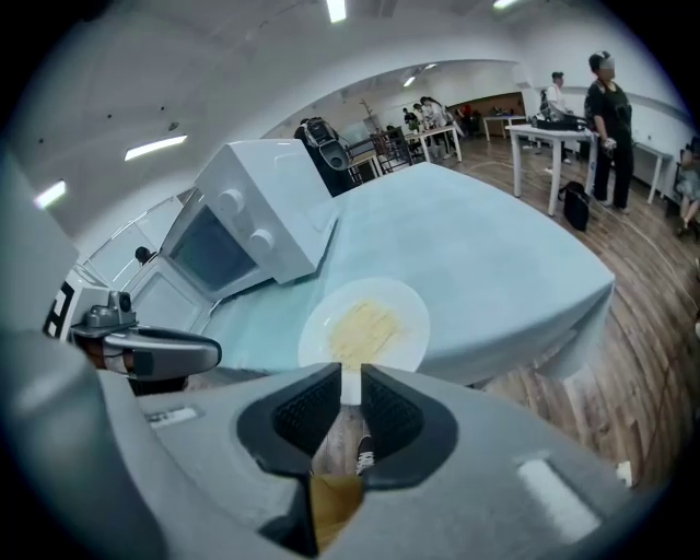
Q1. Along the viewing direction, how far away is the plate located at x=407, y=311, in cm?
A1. 16.8

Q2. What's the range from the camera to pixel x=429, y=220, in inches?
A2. 11.0

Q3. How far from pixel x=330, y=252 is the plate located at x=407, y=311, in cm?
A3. 23.5

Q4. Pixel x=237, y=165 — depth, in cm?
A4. 16.4

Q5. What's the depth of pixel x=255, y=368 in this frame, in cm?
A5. 20.5

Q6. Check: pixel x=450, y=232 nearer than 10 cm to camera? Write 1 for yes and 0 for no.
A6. 0

